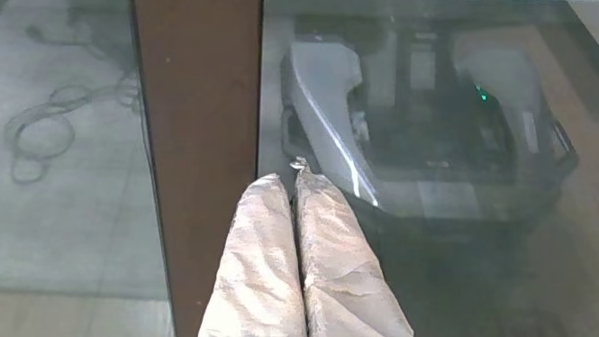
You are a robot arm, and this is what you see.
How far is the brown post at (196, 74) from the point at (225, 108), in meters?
0.033
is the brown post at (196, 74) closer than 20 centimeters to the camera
nope
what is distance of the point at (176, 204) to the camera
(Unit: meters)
0.458
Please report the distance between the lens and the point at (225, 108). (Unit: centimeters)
40.1
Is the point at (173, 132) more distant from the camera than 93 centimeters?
nope
